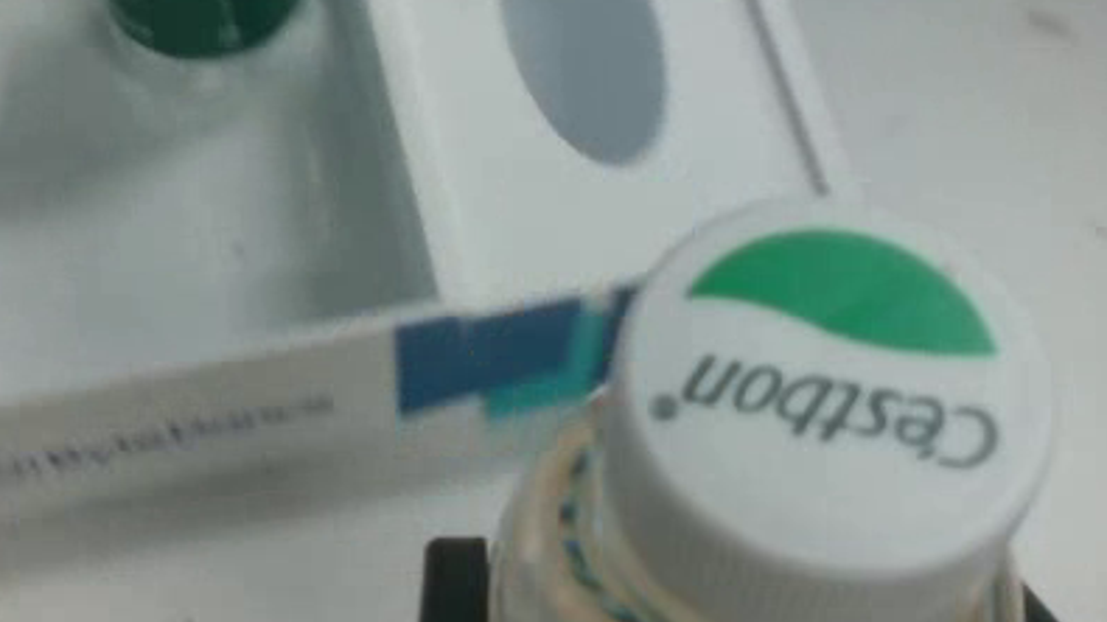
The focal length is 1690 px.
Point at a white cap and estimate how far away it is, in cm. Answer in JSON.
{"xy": [825, 427], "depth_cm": 12.8}
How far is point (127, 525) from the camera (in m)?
0.475
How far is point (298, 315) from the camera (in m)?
0.498
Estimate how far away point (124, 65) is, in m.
0.534
